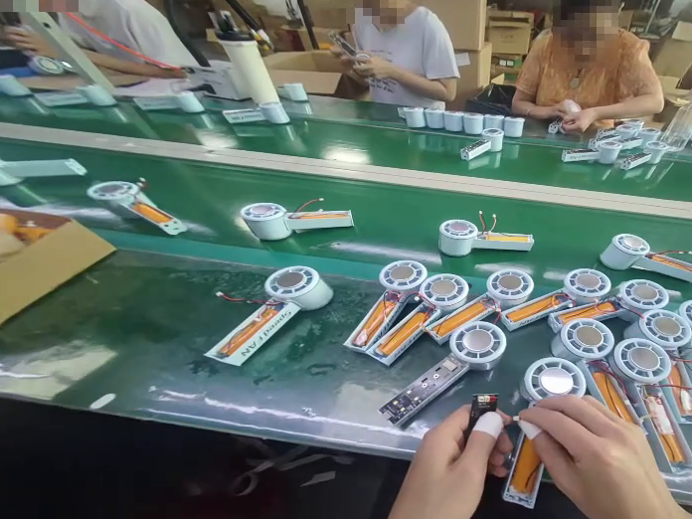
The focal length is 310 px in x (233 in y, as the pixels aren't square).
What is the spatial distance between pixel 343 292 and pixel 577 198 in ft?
1.796

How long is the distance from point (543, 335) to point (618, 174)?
29.25 inches

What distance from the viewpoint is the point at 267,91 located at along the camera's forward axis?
124.8 centimetres

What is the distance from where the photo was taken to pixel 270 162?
911 millimetres

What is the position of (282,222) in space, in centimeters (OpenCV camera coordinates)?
(-8.9, -7.9, 61.1)

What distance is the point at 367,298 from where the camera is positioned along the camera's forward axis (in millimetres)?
467

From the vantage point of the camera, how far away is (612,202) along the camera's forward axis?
524 mm

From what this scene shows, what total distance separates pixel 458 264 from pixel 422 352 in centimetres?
22.6

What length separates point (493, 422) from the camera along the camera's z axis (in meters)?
0.235

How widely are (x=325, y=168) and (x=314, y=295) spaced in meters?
0.527

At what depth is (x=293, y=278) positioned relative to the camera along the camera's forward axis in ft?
1.462

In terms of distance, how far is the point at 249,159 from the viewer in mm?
935

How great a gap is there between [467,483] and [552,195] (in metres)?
0.682

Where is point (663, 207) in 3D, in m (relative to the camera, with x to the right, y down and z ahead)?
(0.635, -0.160, 0.471)

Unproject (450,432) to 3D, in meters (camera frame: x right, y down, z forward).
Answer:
(0.075, 0.182, 0.235)

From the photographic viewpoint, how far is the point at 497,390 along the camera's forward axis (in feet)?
1.121

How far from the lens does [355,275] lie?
50.7cm

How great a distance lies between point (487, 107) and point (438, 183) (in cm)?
109.5
